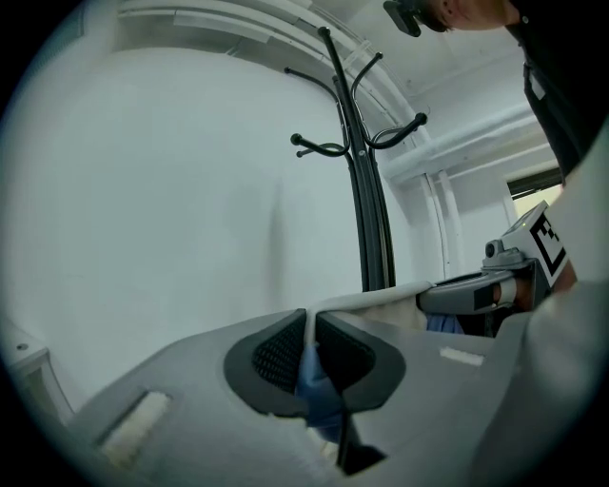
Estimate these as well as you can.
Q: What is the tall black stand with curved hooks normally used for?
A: It is normally used for hanging coats, hats and bags.
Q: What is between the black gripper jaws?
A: Some blue material is between the black gripper jaws.
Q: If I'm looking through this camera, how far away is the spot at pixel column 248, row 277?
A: Looks like 0.491 m.
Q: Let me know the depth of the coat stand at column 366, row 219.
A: Its depth is about 0.221 m.
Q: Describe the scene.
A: A grey gripper with black jaws is seen from a fisheye camera in a white room with pipes along the ceiling and wall. A black stand with curved hooks rises near the wall. On the right, a person in dark clothing is partly visible near another grey device with a black-and-white marker.
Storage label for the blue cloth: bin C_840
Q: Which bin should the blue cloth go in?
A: Bin C_840
